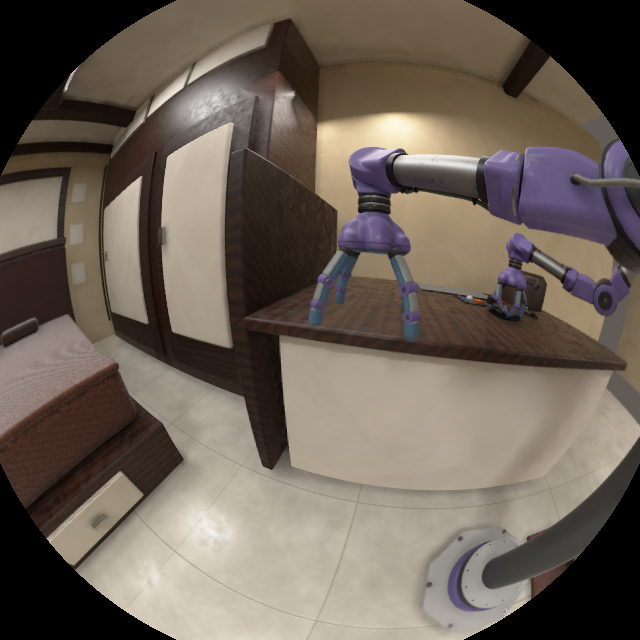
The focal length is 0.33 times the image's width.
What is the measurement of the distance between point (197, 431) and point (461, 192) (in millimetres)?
1503

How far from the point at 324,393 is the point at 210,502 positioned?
2.603 ft

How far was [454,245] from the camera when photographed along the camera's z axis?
124.9cm

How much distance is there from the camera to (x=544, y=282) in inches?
28.66

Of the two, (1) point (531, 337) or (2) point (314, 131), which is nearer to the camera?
(1) point (531, 337)

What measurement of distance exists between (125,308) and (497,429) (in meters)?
2.904

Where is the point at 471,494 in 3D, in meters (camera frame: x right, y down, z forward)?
(0.757, 0.872, 0.597)

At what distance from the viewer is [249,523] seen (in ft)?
1.831

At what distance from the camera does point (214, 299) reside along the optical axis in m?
1.064

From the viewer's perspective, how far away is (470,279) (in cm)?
127.9

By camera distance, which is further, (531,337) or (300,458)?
(300,458)

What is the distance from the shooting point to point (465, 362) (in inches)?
18.41

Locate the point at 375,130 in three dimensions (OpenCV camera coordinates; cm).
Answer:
(42.7, -145.8, 112.2)

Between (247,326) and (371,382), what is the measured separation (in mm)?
384

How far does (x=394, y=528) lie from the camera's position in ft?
1.767

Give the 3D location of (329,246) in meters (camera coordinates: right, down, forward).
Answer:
(0.060, -0.464, 1.279)

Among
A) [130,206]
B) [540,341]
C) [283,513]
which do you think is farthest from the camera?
[130,206]

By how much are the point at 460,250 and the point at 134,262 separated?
2616 mm

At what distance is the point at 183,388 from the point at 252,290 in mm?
1372

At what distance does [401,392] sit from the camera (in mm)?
552

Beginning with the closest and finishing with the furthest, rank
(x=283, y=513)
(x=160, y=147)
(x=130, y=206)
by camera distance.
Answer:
(x=283, y=513)
(x=160, y=147)
(x=130, y=206)

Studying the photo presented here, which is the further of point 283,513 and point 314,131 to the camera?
point 314,131

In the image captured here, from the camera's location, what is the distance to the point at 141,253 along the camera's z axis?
1.241 meters
